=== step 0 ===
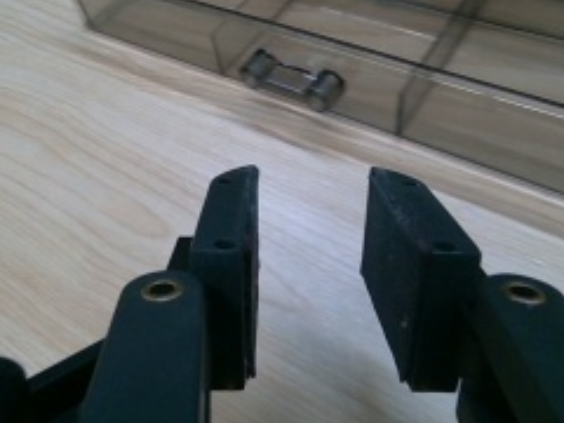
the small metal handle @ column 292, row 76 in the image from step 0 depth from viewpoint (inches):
6.4
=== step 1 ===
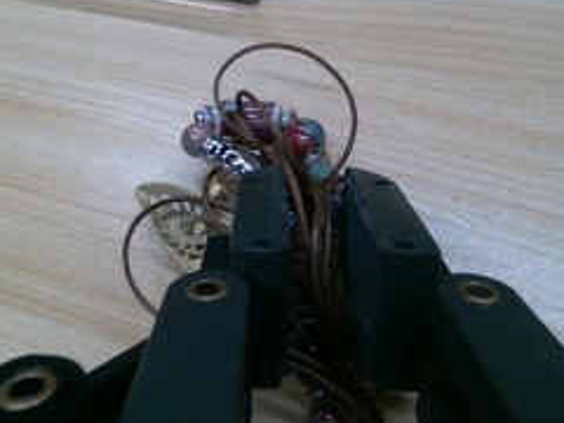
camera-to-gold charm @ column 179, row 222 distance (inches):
4.1
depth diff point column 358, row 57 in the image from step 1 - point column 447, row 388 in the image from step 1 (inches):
3.0
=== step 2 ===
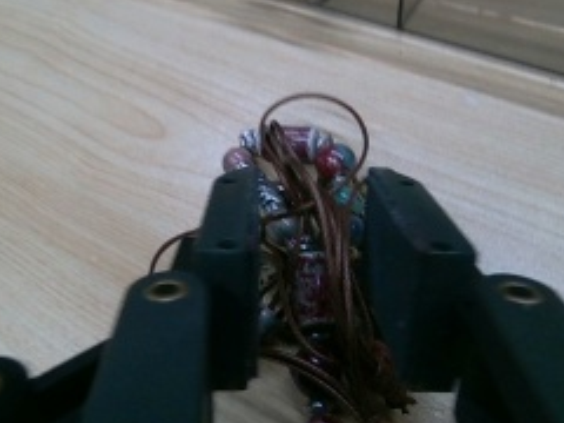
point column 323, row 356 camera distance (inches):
3.4
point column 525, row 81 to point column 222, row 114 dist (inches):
3.4
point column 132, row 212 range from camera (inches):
5.3
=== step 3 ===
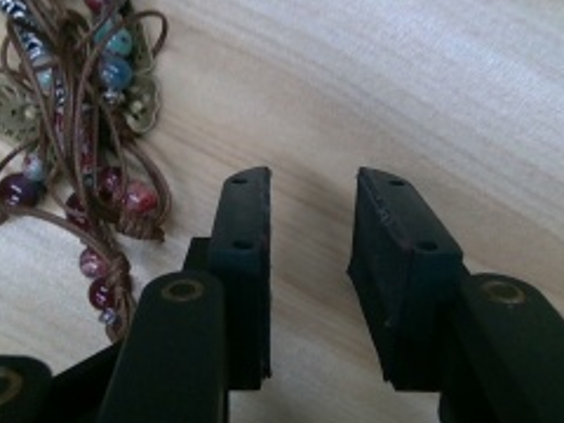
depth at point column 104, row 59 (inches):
4.4
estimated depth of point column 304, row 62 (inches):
4.7
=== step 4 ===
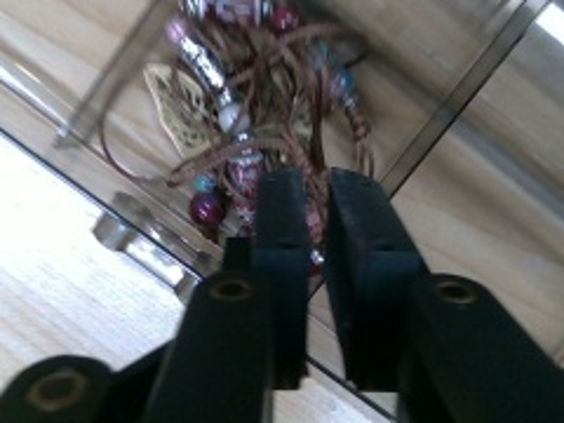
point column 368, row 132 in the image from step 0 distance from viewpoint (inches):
6.6
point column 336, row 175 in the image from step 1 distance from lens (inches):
4.0
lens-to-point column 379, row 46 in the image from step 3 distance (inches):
4.7
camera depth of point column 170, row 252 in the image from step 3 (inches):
4.8
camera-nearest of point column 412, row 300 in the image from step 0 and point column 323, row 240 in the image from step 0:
point column 412, row 300 in the image from step 0
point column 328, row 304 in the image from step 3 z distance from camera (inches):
4.7
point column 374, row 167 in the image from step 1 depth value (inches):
4.9
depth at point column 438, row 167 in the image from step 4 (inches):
5.5
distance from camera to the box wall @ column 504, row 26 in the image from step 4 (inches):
5.3
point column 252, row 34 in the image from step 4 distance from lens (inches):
5.2
